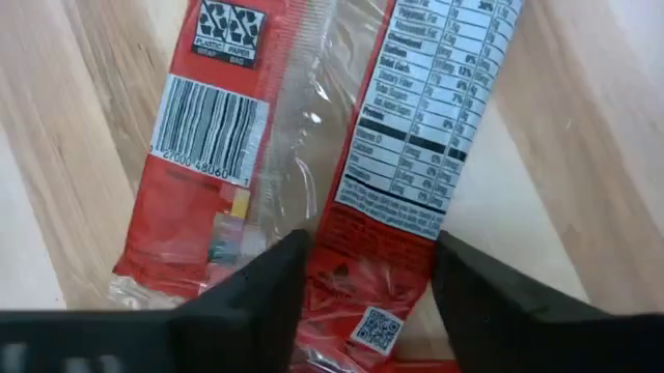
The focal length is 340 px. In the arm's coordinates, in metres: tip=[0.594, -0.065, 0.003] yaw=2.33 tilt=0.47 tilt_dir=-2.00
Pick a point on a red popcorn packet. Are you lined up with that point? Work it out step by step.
Red popcorn packet: pixel (410, 197)
Where the gripper would land: (365, 244)
Gap right in the image ≈ 0.014 m
Gap up in the image ≈ 0.015 m
Image right, in the arm's axes = (cos(yaw), sin(yaw)) = (cos(2.33), sin(2.33)) = (-0.688, 0.725)
Image up, in the arm's axes = (-sin(yaw), cos(yaw)) = (-0.725, -0.688)
Move = gap right × image right + gap up × image up = 0.014 × (-0.688, 0.725) + 0.015 × (-0.725, -0.688) = (-0.021, 0.000) m
New position = tip + move = (0.594, -0.065) + (-0.021, 0.000) = (0.573, -0.065) m
Distance to move = √((-0.021)² + 0.000²) = 0.021 m
Lined up (within 0.02 m)? 0.021 ≥ 0.02, so no
